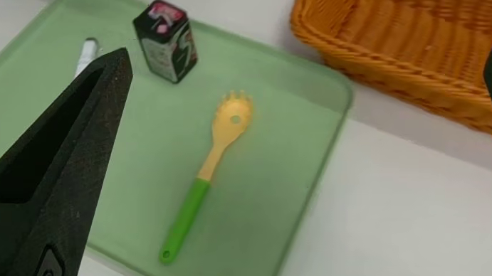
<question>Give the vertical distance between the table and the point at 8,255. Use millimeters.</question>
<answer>345</answer>
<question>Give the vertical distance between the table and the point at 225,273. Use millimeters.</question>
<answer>0</answer>
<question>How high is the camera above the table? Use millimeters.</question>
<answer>409</answer>
